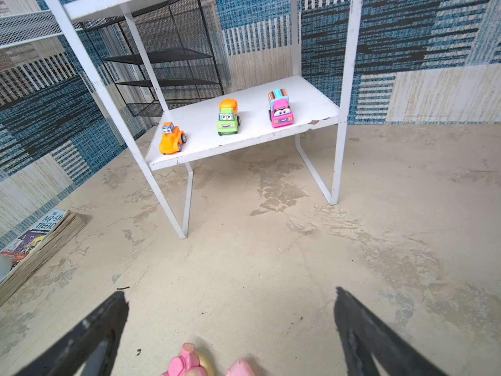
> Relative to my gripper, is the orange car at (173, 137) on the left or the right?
Confirmed: left.
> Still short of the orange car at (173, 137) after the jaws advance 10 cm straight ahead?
yes
